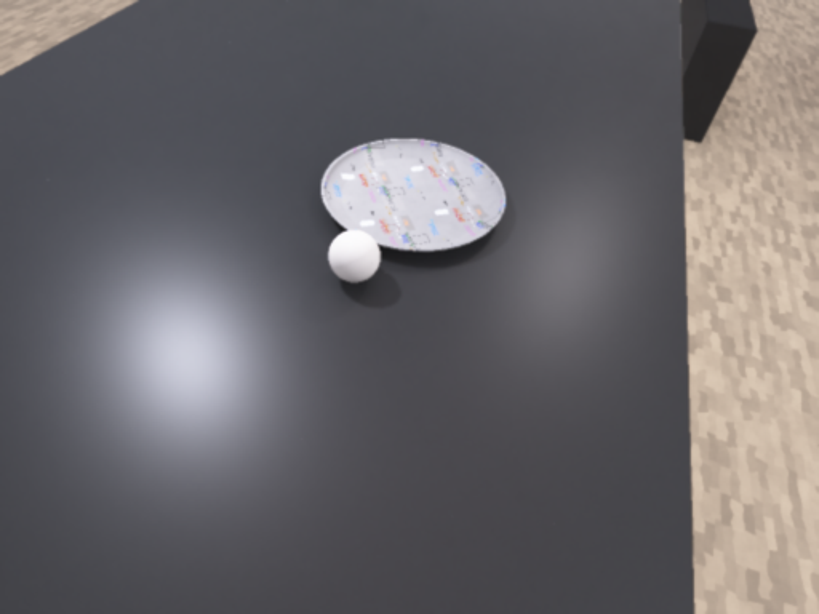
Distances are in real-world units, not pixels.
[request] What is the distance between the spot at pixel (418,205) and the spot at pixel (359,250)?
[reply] About 11.8 cm
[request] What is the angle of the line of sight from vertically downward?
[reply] About 43 degrees
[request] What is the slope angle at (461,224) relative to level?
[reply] About 1 degree
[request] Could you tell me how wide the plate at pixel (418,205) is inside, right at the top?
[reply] About 16.3 cm
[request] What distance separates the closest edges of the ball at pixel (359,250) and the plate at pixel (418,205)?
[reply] About 1.0 cm
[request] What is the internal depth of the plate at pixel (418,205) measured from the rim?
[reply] About 1.0 cm
